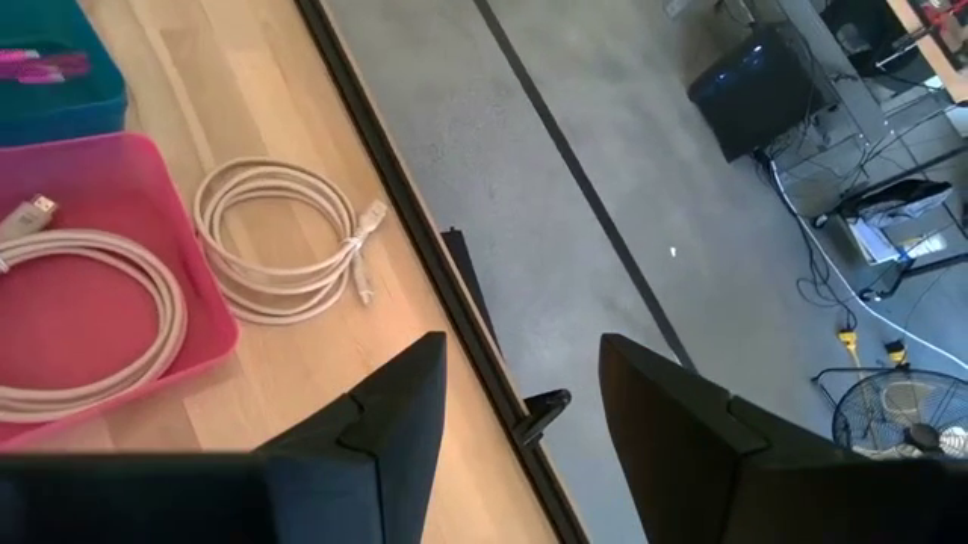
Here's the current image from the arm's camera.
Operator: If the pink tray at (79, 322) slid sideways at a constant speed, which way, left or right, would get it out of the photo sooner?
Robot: left
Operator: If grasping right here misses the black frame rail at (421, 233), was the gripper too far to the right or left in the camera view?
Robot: right
